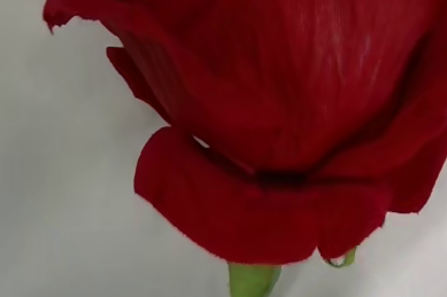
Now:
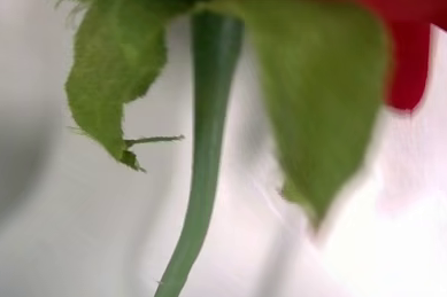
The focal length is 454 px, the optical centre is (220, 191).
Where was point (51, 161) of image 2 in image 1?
out of view
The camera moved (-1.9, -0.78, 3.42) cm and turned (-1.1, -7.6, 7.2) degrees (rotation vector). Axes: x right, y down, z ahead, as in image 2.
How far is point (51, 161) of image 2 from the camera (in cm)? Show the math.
Match in image 1: out of view, so can't triangulate
Depth ≈ 11.0 cm
